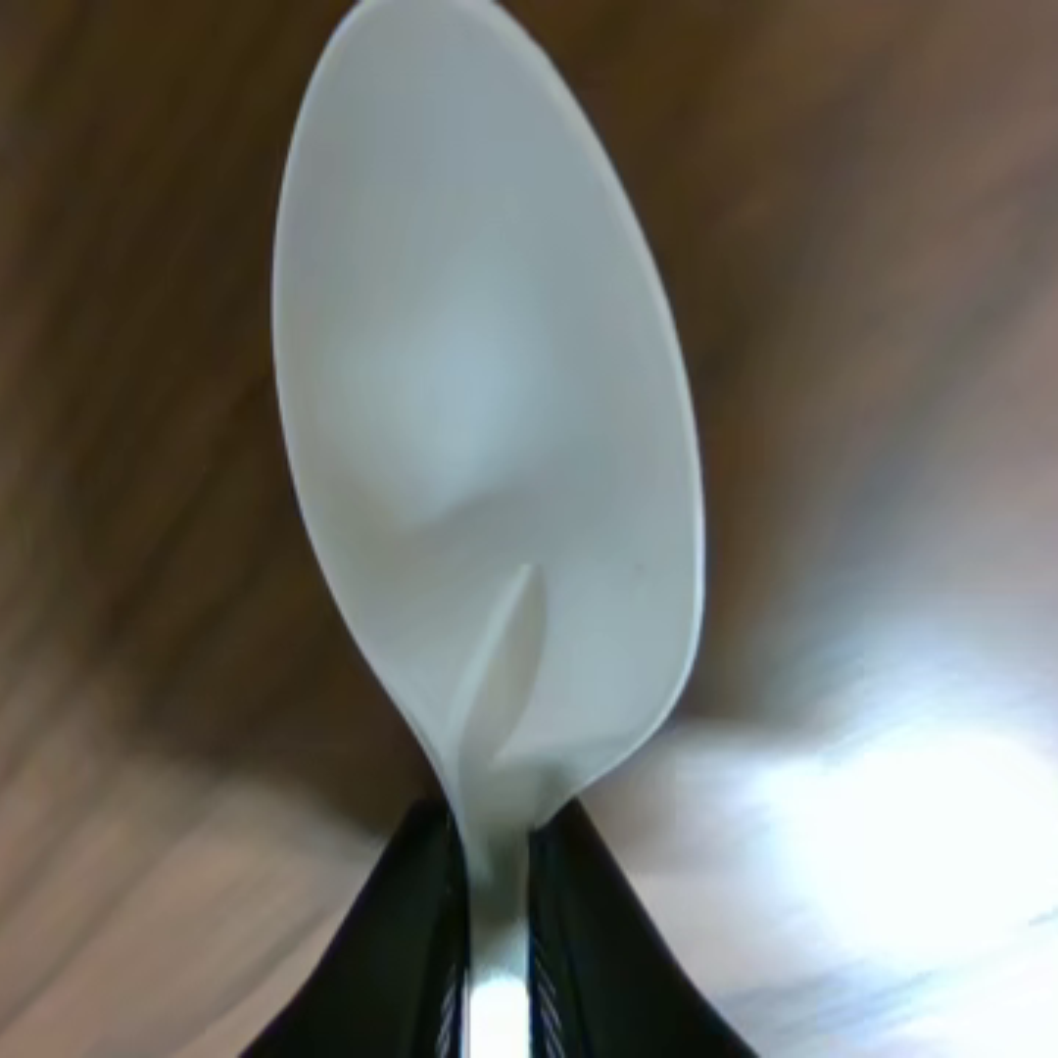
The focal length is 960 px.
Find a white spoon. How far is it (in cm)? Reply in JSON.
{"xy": [483, 392], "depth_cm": 8.1}
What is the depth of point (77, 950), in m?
0.108
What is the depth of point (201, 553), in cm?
9.1
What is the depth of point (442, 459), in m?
0.083
